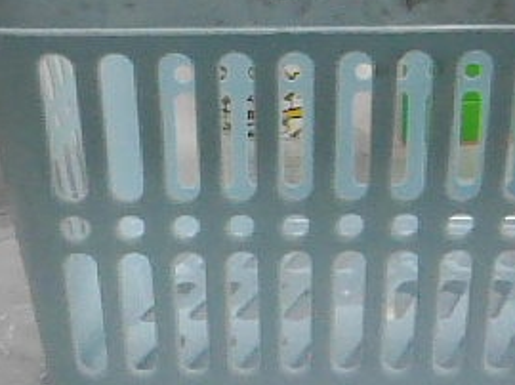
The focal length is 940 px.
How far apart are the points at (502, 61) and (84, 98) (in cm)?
13.4
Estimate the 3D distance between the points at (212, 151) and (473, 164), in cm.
8.7
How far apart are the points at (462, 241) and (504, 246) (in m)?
0.01
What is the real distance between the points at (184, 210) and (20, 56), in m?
0.07
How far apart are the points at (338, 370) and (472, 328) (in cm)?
5.3
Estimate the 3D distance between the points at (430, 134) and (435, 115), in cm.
0.7
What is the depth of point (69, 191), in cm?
32.0
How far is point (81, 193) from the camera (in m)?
0.32
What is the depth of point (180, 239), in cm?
32.8
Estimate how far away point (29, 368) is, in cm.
40.5
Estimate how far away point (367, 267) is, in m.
0.33
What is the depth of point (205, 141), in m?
0.31
